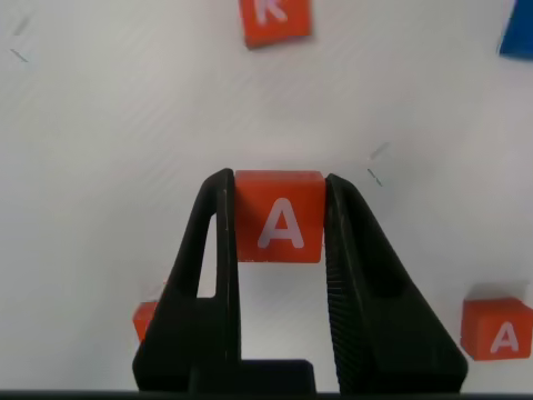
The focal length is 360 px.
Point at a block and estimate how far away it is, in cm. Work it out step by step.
Pixel: (498, 318)
Endpoints: (498, 299), (498, 359)
Size in pixels = 359 - 299 = 60 px
Physical size ≈ 3.2 cm
Distance = focal length × physical size / size in pixels = 360 × 3.2 / 60 = 19.2 cm
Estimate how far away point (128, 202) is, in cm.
19.0
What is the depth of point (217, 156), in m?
0.184
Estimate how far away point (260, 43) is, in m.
0.164
